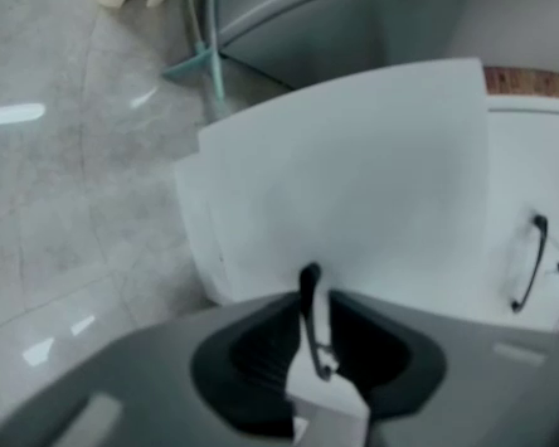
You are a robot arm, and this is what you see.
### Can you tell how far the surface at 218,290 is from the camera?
Somewhere near 40.3 centimeters.

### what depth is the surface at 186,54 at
Roughly 32.6 centimeters from the viewpoint.

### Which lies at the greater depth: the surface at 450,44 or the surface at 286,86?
The surface at 286,86 is more distant.

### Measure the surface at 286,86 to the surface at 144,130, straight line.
Looks like 53.7 centimeters.

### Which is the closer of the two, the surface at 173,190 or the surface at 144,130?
That would be the surface at 144,130.

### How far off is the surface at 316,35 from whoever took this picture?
Somewhere near 31.4 centimeters.

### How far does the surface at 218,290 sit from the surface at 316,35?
62.4 centimeters or so.

